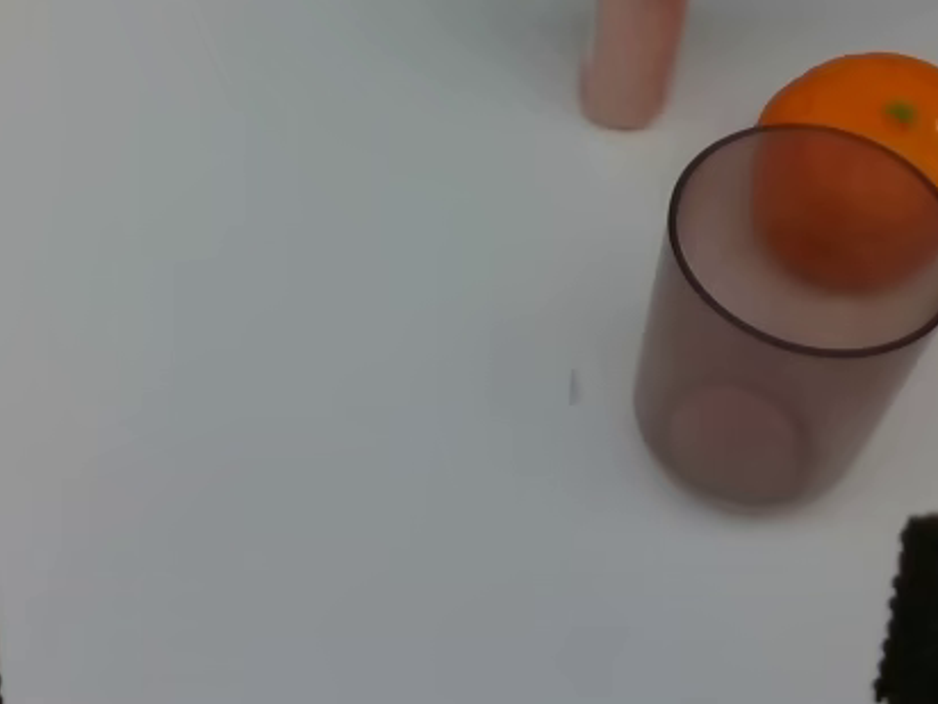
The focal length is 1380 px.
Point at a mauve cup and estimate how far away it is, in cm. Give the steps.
Location: (811, 269)
Opposite edges: (670, 469), (878, 145)
Span in pixels = √((878 − 670)² + (469 − 145)²) = 385 px
True span ≈ 10.7 cm
Depth = focal length × true span ÷ span in pixels = 1380 × 10.7 ÷ 385 = 38.4 cm
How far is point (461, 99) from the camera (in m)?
0.495
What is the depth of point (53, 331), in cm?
43.9
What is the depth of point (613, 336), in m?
0.438
